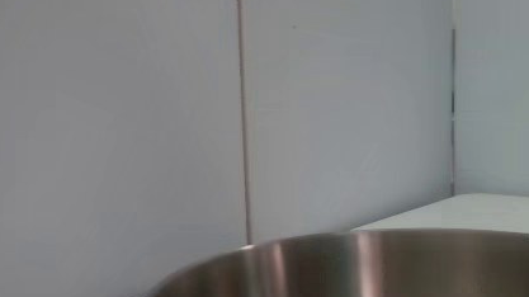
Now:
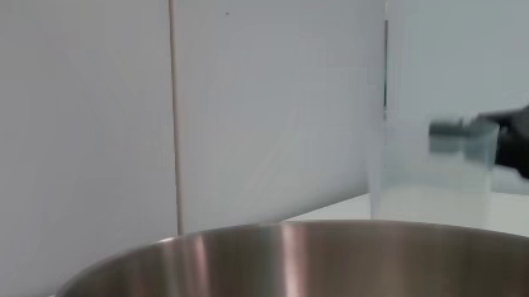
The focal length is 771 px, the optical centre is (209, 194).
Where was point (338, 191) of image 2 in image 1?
[407, 199]
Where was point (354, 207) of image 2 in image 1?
[425, 215]
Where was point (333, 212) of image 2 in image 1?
[404, 220]
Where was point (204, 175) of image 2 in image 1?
[274, 185]
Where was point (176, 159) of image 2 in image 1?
[247, 169]
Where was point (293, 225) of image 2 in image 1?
[368, 233]
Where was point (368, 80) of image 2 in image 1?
[437, 88]
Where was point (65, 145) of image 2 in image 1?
[142, 157]
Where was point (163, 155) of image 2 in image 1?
[234, 165]
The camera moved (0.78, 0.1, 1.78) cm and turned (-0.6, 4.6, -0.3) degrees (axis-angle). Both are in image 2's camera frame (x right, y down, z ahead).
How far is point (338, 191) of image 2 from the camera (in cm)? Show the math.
In image 1: (407, 199)
Lens distortion: small
Corrected for the turn = (407, 199) rotated by (0.6, -4.6, 0.3) degrees = (342, 192)
Disparity in x = 342 − 338 = 4 px, too small to triangulate
Depth ≈ 90.4 cm
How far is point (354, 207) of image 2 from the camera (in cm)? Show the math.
In image 1: (425, 215)
Lens distortion: small
Corrected for the turn = (425, 215) rotated by (0.6, -4.6, 0.3) degrees = (359, 208)
Disparity in x = 359 − 354 = 5 px, too small to triangulate
Depth ≈ 85.7 cm
